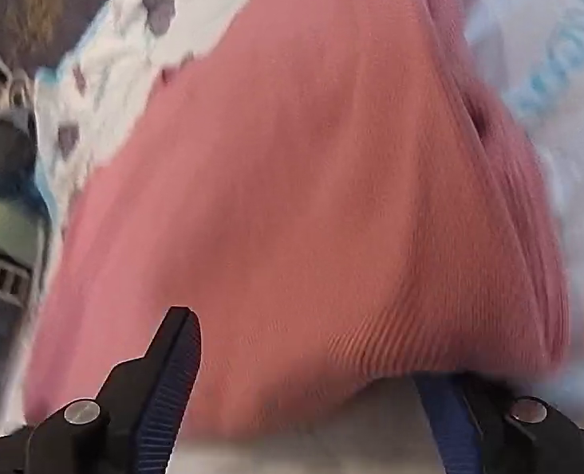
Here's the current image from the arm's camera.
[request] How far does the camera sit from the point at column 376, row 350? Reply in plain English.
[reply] About 98 millimeters.
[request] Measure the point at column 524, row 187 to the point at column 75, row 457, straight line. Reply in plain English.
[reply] Straight line: 103 millimeters.
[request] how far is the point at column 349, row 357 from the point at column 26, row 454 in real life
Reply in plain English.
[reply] Looks like 69 millimeters.
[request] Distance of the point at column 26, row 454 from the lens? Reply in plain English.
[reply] The depth is 68 millimeters.
